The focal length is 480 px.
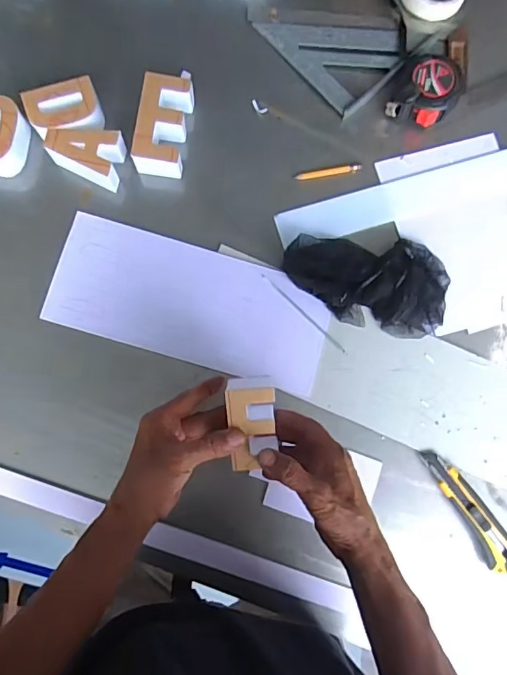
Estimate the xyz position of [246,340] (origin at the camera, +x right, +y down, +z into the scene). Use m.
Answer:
(-0.009, 0.003, 0.587)

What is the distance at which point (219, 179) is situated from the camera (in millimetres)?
635

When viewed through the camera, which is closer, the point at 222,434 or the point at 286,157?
the point at 222,434

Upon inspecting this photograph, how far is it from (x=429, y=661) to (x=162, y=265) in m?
0.478

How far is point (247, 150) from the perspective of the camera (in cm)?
63.6

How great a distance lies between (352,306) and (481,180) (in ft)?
0.843

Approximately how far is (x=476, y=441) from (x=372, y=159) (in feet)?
1.264

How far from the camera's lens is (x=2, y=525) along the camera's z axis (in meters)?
1.209

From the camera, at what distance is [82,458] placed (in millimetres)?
564

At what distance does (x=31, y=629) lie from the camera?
364 millimetres

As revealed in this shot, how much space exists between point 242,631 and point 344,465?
0.165 metres

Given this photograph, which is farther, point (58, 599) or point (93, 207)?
point (93, 207)

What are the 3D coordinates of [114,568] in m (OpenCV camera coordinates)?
(-0.119, 0.199, 0.413)

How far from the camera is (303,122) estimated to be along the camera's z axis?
0.634 meters

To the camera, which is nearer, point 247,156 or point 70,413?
point 70,413

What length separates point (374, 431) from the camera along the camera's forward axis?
0.589 metres

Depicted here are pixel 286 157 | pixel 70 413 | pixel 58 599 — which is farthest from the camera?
pixel 286 157

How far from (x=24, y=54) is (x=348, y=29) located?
0.446 m

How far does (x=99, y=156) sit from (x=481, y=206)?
0.490 meters

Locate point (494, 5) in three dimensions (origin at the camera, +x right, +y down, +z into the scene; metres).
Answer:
(0.333, -0.459, 0.668)

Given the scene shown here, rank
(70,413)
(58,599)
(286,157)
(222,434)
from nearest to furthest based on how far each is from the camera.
1. (58,599)
2. (222,434)
3. (70,413)
4. (286,157)

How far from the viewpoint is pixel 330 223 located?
0.614 m

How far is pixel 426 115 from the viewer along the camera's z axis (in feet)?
2.027
